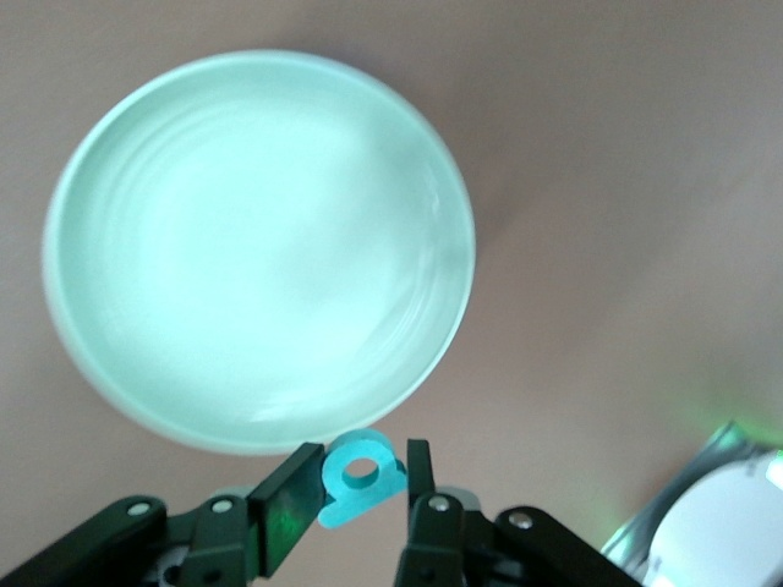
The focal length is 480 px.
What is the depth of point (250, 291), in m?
0.246
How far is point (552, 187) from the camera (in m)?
0.281
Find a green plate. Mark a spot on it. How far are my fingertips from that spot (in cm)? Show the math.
Where the fingertips would meet: at (363, 467), depth: about 16.4 cm
Green plate: at (259, 243), depth: about 23.9 cm
Forward = object depth - fingertip depth = 23.9 - 16.4 = 7.5 cm
Right of the fingertips: about -5.7 cm
Down from the fingertips: about -8.6 cm
Straight-line distance = sqrt(forward^2 + right^2 + down^2) = sqrt(7.5^2 + (-5.7)^2 + (-8.6)^2) = 12.8 cm
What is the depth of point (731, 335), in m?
0.377
